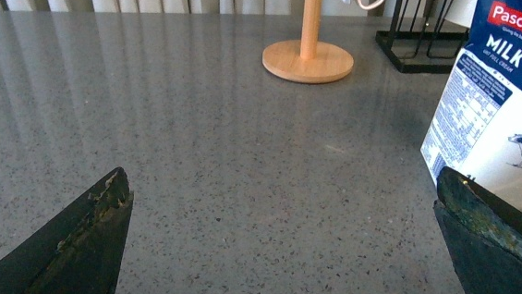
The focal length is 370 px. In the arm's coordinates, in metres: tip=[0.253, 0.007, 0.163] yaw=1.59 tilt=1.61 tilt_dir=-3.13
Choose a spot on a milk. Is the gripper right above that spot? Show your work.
Milk: at (494, 90)
Spot straight below the gripper: below the image
Error right in the image ≈ 0.170 m
Error up in the image ≈ 0.148 m
Image right, in the arm's axes = (cos(yaw), sin(yaw)) = (cos(1.59), sin(1.59)) = (-0.019, 1.000)
Image up, in the arm's axes = (-sin(yaw), cos(yaw)) = (-1.000, -0.019)
Move = error right × image right + error up × image up = 0.170 × (-0.019, 1.000) + 0.148 × (-1.000, -0.019) = (-0.151, 0.167) m
Target = tip + move = (0.253, 0.007) + (-0.151, 0.167) = (0.102, 0.174) m
Length of the move = √((-0.151)² + 0.167²) = 0.225 m
Lined up (within 0.02 m)? 0.225 ≥ 0.02, so no
